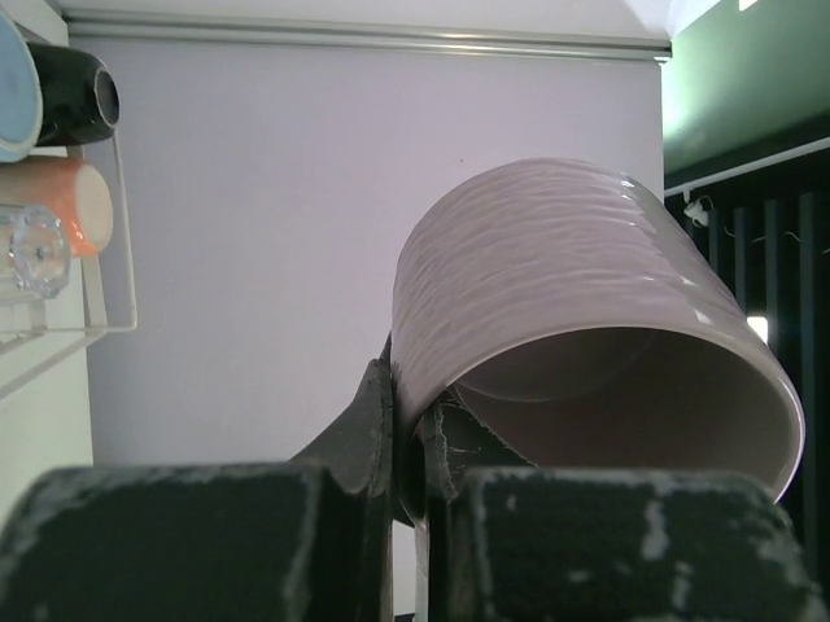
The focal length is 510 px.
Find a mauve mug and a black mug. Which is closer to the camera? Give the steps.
Mauve mug: at (558, 298), depth ~ 9.8 cm
Black mug: at (79, 90), depth ~ 38.2 cm
Depths: 9.8 < 38.2
Answer: mauve mug
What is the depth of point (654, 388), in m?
0.157
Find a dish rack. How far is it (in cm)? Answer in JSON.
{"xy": [42, 331], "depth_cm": 50.7}
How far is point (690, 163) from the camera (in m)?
2.322
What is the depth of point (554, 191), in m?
0.125
